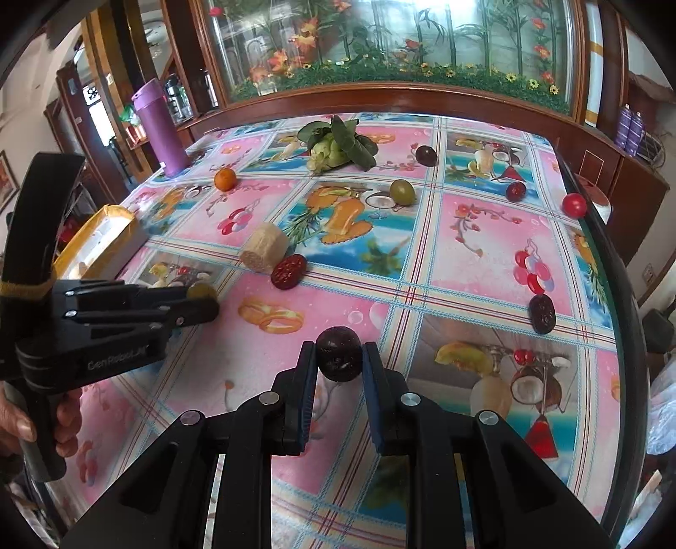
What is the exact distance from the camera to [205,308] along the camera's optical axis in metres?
0.166

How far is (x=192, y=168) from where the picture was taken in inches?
16.59

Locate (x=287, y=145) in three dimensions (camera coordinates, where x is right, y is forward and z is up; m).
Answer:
(-0.080, 0.378, 0.222)

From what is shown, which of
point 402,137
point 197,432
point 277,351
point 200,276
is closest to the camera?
point 197,432

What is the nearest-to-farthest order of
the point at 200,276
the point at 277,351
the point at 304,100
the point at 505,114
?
the point at 277,351, the point at 200,276, the point at 505,114, the point at 304,100

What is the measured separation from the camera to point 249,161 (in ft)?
1.223

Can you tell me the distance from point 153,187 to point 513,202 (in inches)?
24.11

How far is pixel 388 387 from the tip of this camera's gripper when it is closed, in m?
0.048

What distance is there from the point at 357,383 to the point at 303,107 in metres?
1.268

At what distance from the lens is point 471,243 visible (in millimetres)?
192

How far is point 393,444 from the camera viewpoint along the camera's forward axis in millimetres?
64

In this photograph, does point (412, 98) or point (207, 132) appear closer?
point (412, 98)

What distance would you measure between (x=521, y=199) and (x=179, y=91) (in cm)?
195.2

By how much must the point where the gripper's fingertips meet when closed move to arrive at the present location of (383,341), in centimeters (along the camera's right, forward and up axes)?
(2.8, 2.2, 0.1)

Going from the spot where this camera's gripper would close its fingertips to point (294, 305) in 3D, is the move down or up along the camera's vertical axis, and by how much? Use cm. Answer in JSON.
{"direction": "up", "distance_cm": 2.0}

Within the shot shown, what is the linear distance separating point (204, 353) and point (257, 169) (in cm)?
27.8

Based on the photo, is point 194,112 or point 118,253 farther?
point 194,112

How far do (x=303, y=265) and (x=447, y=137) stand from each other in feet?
0.918

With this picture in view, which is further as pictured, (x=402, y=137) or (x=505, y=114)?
(x=505, y=114)

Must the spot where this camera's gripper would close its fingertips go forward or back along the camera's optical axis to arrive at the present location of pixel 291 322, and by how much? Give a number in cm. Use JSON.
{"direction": "forward", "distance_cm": 4.0}

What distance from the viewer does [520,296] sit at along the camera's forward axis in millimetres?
153

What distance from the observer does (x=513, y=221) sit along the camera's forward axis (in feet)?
0.659

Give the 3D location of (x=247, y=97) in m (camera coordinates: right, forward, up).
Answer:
(-0.477, 1.085, 0.998)

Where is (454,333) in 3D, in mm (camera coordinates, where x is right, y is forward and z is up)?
(73, 147, -32)

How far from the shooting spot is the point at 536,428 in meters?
0.096

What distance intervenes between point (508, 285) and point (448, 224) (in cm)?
7.8

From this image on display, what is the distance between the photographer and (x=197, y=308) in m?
0.158
